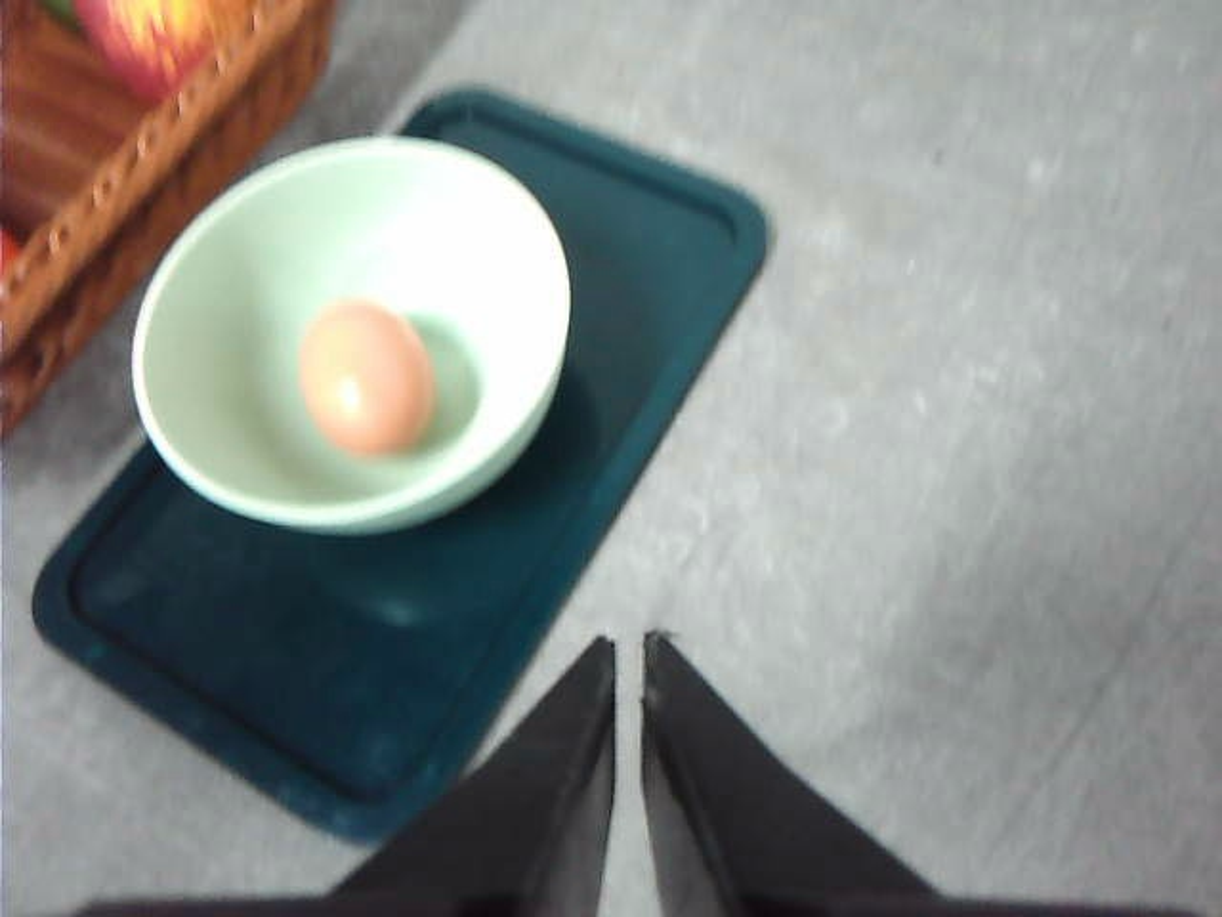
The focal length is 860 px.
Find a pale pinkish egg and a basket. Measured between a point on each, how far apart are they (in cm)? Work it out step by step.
Pale pinkish egg: at (367, 371), depth ≈ 27.1 cm
Basket: at (107, 176), depth ≈ 28.2 cm
Offset in the image plane ≈ 10.9 cm
Depth offset = 28.2 − 27.1 = 1.1 cm
Straight-line distance = √(offset in the image plane² + depth offset²) = √(10.9² + 1.1²) = 11.0 cm
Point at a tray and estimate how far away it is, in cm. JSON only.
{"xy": [340, 669], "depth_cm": 27.9}
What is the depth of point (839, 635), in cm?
27.8
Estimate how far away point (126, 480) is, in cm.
30.8
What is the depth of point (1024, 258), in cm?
33.0
